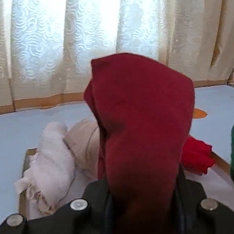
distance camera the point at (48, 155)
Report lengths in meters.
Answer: 0.294 meters
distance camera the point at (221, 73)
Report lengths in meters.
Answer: 0.793 meters
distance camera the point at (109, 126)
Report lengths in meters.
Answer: 0.095 meters
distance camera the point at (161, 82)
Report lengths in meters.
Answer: 0.097 meters
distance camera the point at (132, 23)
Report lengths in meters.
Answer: 0.600 meters
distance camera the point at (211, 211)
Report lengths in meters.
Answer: 0.069 meters
